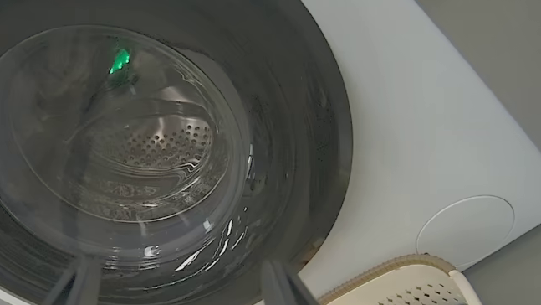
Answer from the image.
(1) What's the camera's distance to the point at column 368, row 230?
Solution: 509 mm.
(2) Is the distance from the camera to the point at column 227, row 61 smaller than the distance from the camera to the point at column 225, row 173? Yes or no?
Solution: Yes.
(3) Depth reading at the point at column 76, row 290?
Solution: 78 mm.
